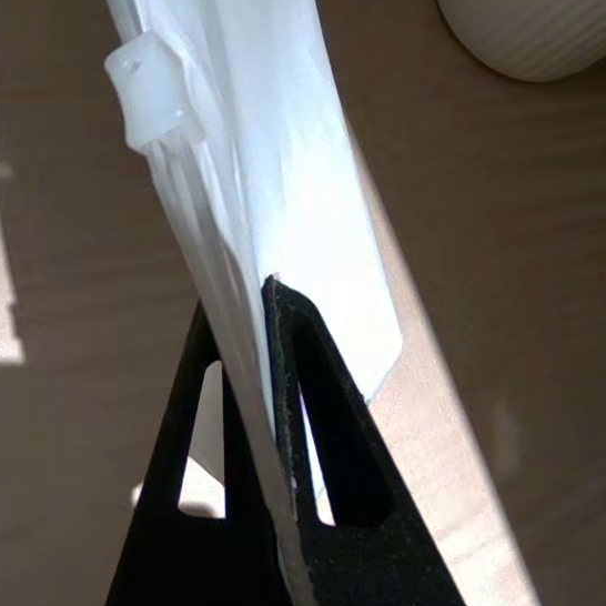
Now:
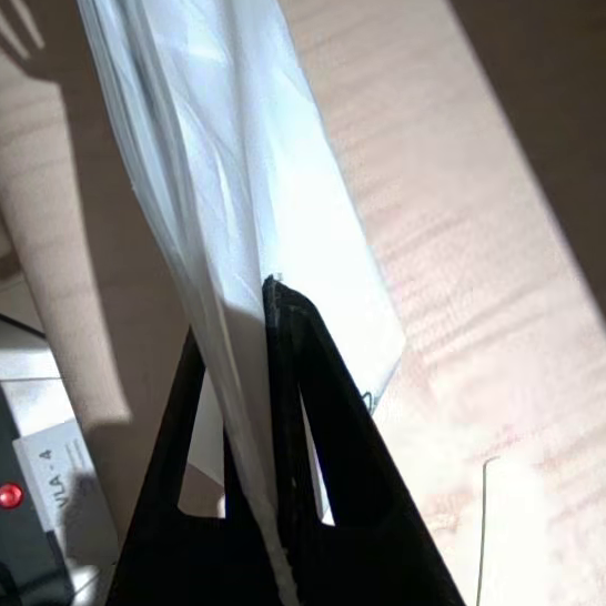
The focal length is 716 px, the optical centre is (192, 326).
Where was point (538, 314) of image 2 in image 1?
[457, 549]
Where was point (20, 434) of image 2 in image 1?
out of view
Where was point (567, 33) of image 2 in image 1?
[488, 243]
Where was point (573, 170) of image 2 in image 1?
[492, 391]
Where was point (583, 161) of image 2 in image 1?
[501, 382]
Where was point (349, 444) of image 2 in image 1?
on the gripper
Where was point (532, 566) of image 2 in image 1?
out of view
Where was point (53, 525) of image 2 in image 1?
out of view
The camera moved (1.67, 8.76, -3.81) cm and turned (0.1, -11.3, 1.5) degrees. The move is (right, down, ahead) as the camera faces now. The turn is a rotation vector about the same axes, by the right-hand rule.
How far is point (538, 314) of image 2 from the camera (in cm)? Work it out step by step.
Same point in image 1: (457, 549)
Lens distortion: small
Corrected for the turn = (457, 549) rotated by (-0.1, 11.3, -1.5) degrees = (640, 564)
Parallax in y = 564 - 314 = 250 px
Pixels from centre = 564 - 326 = 238 px
Depth = (focal length * move down - pixels from centre * move ahead) / parallax = (716 * 8.76 - 238 * (-3.81)) / 250 = (6272.16 - (-906.78)) / 250 = 7178.94 / 250 = 28.7 cm
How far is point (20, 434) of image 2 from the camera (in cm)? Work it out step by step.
Same point in image 1: out of view, so can't triangulate
Depth by eye ≈ 80.4 cm
